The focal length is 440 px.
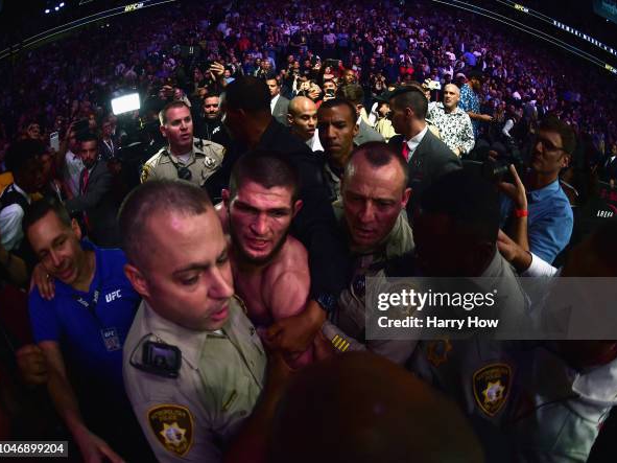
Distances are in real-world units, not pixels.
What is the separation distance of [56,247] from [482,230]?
1666 mm

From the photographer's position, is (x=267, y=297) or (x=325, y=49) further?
(x=325, y=49)

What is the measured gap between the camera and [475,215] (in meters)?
1.45

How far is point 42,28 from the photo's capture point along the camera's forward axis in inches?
472

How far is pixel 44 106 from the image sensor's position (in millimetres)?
9711

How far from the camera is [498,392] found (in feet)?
4.01

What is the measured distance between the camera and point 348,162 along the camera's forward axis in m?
1.96

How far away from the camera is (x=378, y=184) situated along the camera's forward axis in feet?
5.97

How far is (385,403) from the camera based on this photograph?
57 centimetres

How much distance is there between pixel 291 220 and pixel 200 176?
1.91 metres

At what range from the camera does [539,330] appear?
125 centimetres

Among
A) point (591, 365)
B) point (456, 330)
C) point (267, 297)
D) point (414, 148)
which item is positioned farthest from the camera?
point (414, 148)

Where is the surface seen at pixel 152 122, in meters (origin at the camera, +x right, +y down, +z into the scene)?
(-1.80, -1.26, 5.10)

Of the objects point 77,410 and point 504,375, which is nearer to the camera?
point 504,375

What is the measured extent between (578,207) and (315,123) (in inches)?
101

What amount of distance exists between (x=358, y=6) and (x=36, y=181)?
16.5 meters

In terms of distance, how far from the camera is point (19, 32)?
1087 centimetres

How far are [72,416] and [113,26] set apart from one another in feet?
50.3

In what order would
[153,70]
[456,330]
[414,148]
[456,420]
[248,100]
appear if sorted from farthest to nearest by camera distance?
[153,70], [414,148], [248,100], [456,330], [456,420]

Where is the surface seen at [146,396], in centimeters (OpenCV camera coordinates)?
(-44, 45, 120)

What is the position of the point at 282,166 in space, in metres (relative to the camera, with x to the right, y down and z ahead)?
(-0.10, -0.25, 1.70)

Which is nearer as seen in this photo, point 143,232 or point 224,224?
point 143,232

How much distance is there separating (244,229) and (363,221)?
490 millimetres
